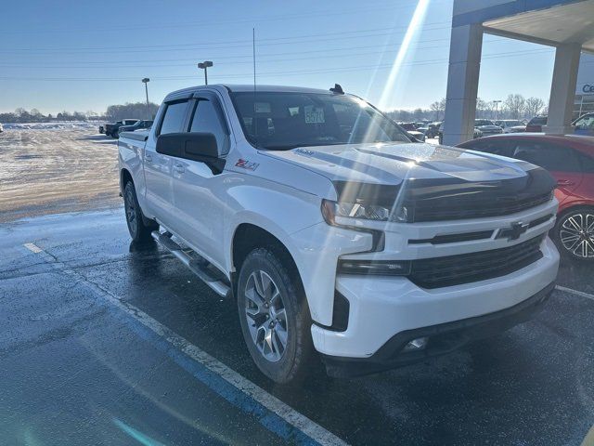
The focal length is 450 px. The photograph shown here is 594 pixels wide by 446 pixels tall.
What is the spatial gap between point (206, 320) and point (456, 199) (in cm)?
262

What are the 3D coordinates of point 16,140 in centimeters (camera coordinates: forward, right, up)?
(4022, -2502, 732)

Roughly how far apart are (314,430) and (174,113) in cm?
378

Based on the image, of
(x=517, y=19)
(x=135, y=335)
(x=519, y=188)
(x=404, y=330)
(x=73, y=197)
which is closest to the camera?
(x=404, y=330)

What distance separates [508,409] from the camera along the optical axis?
2836 millimetres

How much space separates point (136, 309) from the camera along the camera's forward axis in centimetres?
440

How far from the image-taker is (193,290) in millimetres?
4910

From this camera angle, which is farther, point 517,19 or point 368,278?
point 517,19

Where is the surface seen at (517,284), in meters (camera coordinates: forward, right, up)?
(2.71, 1.32, -0.37)

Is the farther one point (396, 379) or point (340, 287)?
point (396, 379)

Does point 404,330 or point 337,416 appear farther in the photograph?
point 337,416

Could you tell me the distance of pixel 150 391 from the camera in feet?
10.0

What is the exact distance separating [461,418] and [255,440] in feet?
4.10

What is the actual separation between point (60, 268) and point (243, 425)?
3.97 metres

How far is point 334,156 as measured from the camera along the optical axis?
10.0ft

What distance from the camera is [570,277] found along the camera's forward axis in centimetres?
520

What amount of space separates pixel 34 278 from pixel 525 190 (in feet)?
17.1

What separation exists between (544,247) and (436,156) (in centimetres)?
100

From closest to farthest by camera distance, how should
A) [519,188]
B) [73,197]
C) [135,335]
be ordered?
[519,188] < [135,335] < [73,197]

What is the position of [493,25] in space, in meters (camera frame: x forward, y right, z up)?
(14.02, 6.10, 6.13)

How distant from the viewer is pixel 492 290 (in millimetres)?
2578

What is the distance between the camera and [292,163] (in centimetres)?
285

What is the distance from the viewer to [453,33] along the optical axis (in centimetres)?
1416
